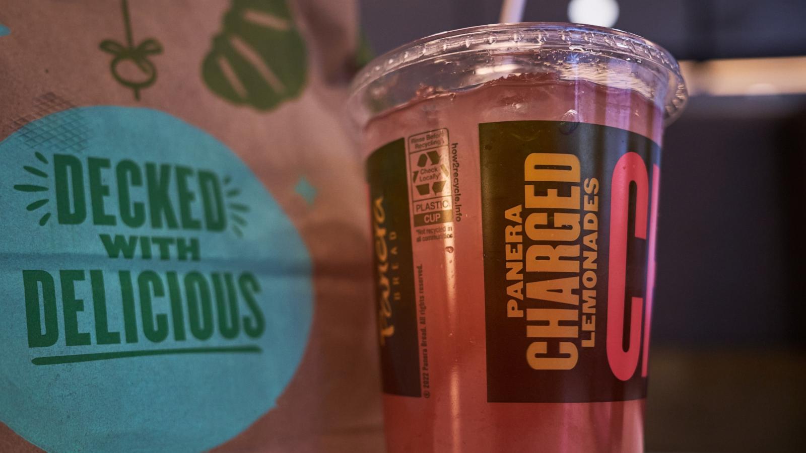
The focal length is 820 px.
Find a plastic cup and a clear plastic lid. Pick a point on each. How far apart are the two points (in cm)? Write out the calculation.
Plastic cup: pixel (516, 232), depth ≈ 23.8 cm
Clear plastic lid: pixel (517, 58), depth ≈ 25.0 cm
Difference in the image plane ≈ 5.3 cm
Depth difference = 25.0 − 23.8 = 1.2 cm
Total distance = √(difference in the image plane² + depth difference²) = √(5.3² + 1.2²) = 5.4 cm
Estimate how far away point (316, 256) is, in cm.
31.7
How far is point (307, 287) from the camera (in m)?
0.312
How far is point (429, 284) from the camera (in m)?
0.248
